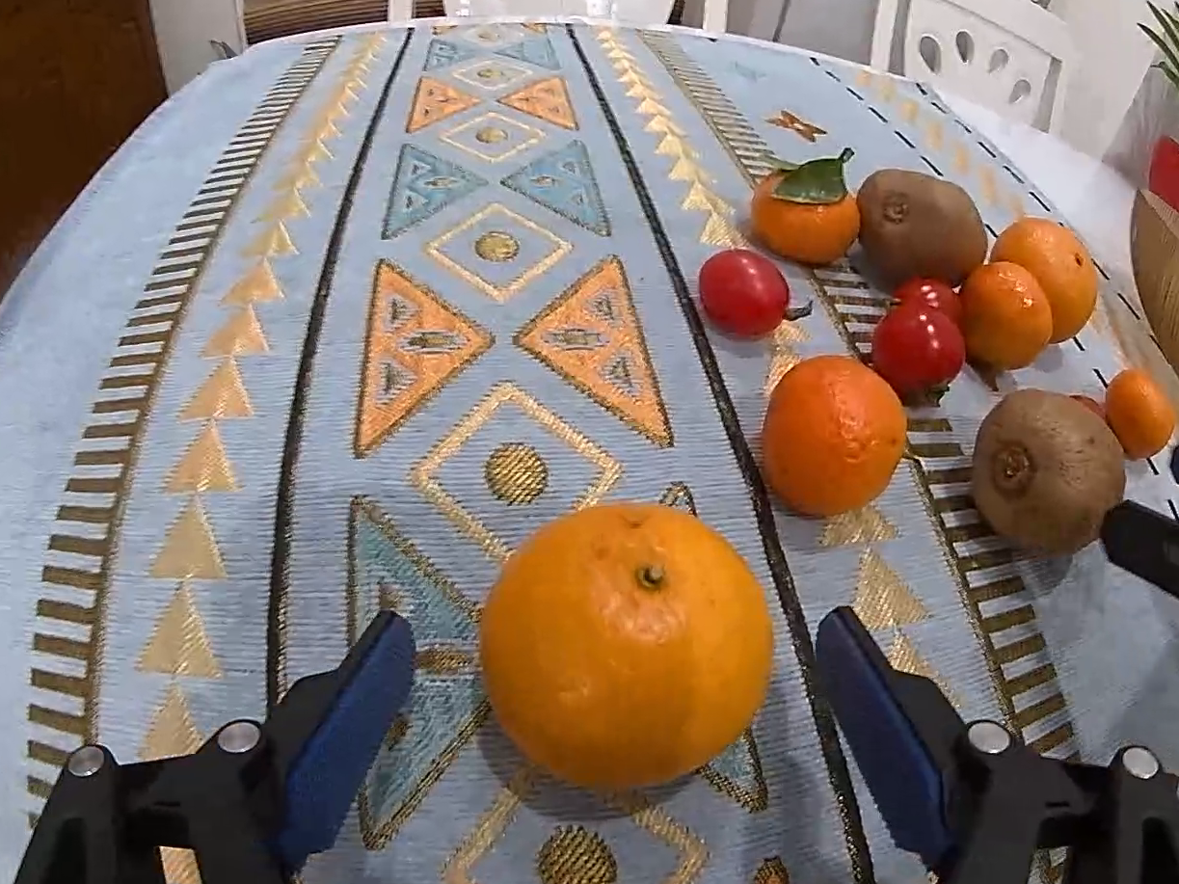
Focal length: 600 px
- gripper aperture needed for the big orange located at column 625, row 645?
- roughly 5.2cm
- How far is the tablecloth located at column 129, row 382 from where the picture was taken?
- roughly 15.8cm
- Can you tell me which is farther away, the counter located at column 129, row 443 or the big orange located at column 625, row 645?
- the counter
